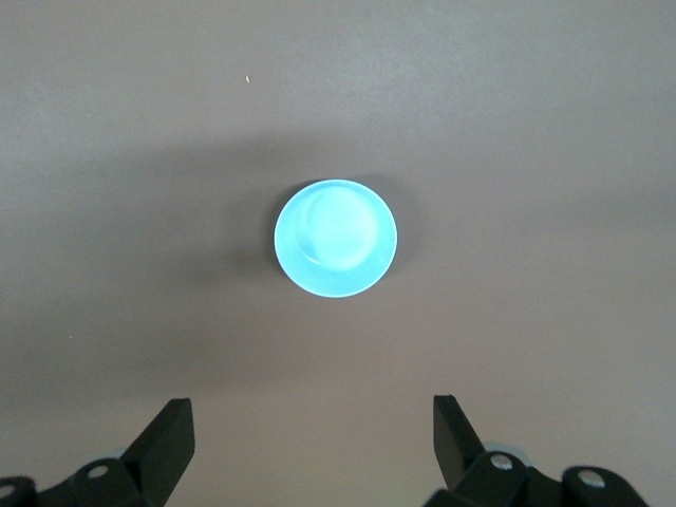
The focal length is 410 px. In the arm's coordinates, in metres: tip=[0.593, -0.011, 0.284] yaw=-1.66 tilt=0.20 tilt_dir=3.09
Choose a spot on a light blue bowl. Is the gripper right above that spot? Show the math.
Light blue bowl: at (336, 229)
Where the gripper would land: (325, 229)
Offset right in the picture ≈ 0.011 m
Offset up in the picture ≈ 0.000 m
Picture right, in the arm's axes = (cos(yaw), sin(yaw)) = (cos(-1.66), sin(-1.66)) = (-0.089, -0.996)
Picture up, in the arm's axes = (-sin(yaw), cos(yaw)) = (0.996, -0.089)
Move = offset right · picture right + offset up · picture up = 0.011 · (-0.089, -0.996) + 0.000 · (0.996, -0.089) = (-0.001, -0.011) m
Goal = tip + move = (0.593, -0.011) + (-0.001, -0.011) = (0.592, -0.022) m
Distance to move = √((-0.001)² + (-0.011)²) = 0.011 m
Lined up (within 0.02 m)? 0.011 < 0.02, so yes
